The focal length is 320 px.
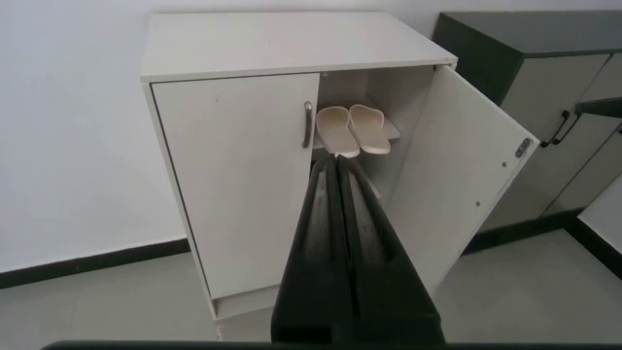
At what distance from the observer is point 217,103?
0.446 m

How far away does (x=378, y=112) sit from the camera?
70.3 centimetres

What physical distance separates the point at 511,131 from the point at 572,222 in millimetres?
1166

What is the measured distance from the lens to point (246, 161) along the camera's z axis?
1.746ft

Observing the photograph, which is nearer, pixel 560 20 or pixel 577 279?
pixel 560 20

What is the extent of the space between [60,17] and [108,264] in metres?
0.701

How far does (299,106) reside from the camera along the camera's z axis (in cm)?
49.7

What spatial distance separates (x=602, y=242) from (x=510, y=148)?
1.143 m

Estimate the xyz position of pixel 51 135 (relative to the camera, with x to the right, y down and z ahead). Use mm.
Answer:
(-552, -91, 678)

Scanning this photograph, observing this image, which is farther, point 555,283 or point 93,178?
point 555,283

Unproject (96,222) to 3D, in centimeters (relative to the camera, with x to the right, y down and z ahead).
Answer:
(-57.7, 11.9, 85.9)

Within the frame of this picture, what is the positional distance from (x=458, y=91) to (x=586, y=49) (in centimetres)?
34.7

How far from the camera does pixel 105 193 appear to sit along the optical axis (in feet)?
2.655

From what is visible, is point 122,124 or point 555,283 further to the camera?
point 555,283

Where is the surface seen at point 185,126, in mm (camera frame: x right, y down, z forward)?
(-177, -73, 452)

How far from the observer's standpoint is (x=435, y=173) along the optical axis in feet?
2.022

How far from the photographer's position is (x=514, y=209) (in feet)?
3.308

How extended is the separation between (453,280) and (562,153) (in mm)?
502

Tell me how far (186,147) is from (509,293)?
1.121 metres

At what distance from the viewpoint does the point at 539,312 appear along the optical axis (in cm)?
102.7

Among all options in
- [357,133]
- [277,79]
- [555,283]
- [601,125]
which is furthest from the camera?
[555,283]

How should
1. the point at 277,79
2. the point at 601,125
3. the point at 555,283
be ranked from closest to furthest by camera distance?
the point at 277,79
the point at 601,125
the point at 555,283

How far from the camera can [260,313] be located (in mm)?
932
